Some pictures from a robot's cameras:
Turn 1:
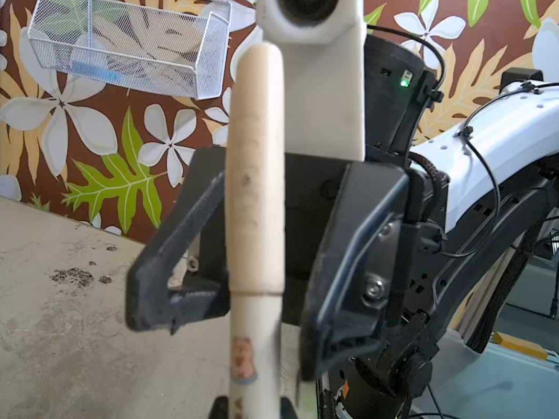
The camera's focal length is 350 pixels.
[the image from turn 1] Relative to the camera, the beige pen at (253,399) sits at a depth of seven centimetres.
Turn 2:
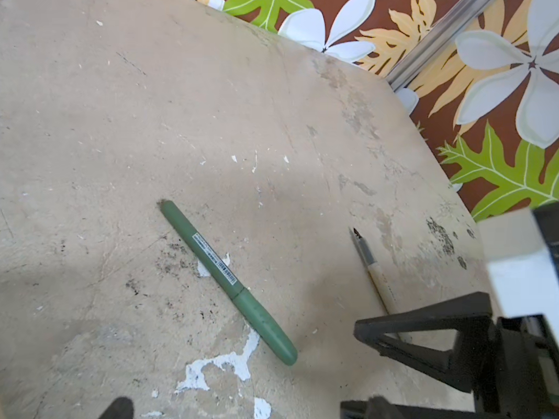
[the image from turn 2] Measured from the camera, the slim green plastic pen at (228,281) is twenty-four centimetres away.
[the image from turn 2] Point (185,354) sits twenty-one centimetres from the camera.
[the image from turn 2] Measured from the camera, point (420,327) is twenty-two centimetres away.
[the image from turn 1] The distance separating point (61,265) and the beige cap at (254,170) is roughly fifty-five centimetres.
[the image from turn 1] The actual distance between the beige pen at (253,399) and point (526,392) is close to seventy centimetres.
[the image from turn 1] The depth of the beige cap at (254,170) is eight centimetres.
